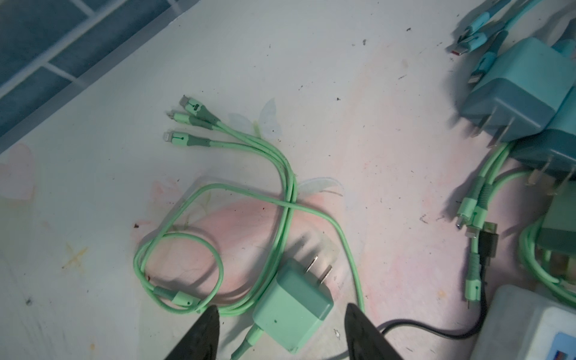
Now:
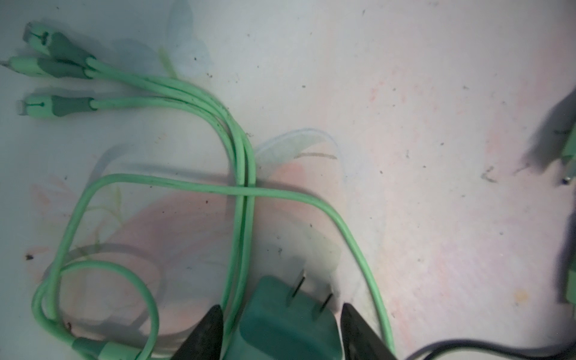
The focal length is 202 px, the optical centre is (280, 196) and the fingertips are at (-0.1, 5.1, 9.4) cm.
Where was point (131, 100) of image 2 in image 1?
[233, 145]
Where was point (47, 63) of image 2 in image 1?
[192, 118]
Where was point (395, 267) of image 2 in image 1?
[370, 265]
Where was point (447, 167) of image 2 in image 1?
[402, 210]
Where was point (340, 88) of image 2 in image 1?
[348, 160]
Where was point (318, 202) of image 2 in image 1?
[330, 218]
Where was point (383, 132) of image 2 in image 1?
[369, 186]
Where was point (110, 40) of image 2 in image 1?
[228, 113]
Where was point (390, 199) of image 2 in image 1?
[370, 224]
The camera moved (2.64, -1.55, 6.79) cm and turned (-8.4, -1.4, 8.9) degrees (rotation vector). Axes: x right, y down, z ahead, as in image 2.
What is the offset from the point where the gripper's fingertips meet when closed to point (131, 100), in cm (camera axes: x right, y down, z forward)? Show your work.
In image 1: (233, 145)
Lens distortion: small
With the camera's turn undone = (233, 145) rotated by (8.4, 1.4, -8.9) degrees = (226, 121)
Disparity in x = 226 − 131 = 95 px
Pixels from centre = 226 − 280 = -54 px
Depth = (focal length × move right − pixels from centre × move ahead) / disparity = (202 × 2.64 − (-54) × 6.79) / 95 = (533.28 − (-366.66)) / 95 = 899.94 / 95 = 9.5 cm
Right of the camera ≈ -7.0 cm
Down from the camera ≈ -4.2 cm
Offset = (right, down, depth) − fingertips = (-7.0, -4.2, 9.5) − (-0.1, 5.1, 9.4) = (-6.9, -9.3, 0.1) cm
If I closed now, would that point be between the fingertips? no
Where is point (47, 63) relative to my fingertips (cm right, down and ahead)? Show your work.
In image 1: (192, 118)
Lens distortion: small
With the camera's turn undone = (192, 118) rotated by (8.4, 1.4, -8.9) degrees = (178, 98)
Disparity in x = 178 − 47 = 131 px
Pixels from centre = 178 − 280 = -102 px
Depth = (focal length × move right − pixels from centre × move ahead) / disparity = (202 × 2.64 − (-102) × 6.79) / 131 = (533.28 − (-692.58)) / 131 = 1225.86 / 131 = 9.4 cm
Right of the camera ≈ -10.7 cm
Down from the camera ≈ -5.8 cm
Offset = (right, down, depth) − fingertips = (-10.7, -5.8, 9.4) − (-0.1, 5.1, 9.4) = (-10.6, -10.9, 0.0) cm
If I closed now, would that point be between the fingertips? no
